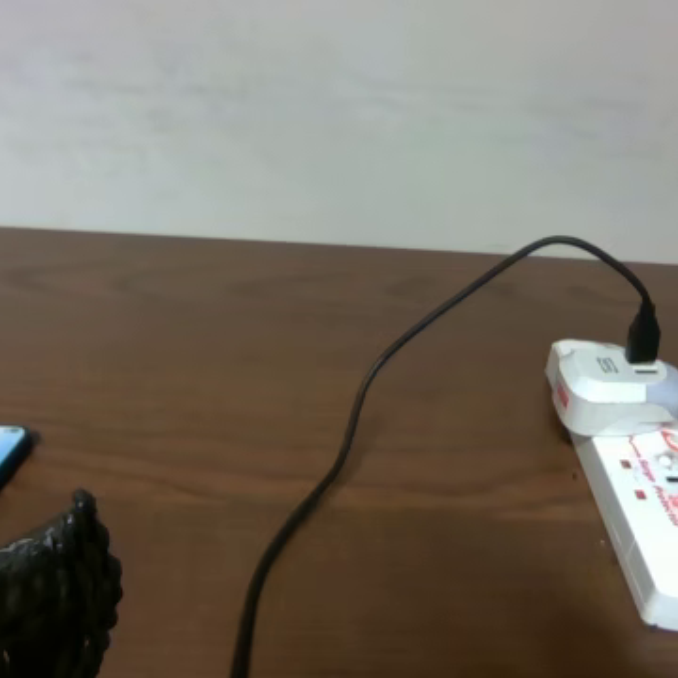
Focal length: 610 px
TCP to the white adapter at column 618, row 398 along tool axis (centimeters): 21.7
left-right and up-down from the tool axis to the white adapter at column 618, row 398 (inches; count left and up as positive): (-4.6, -3.8)
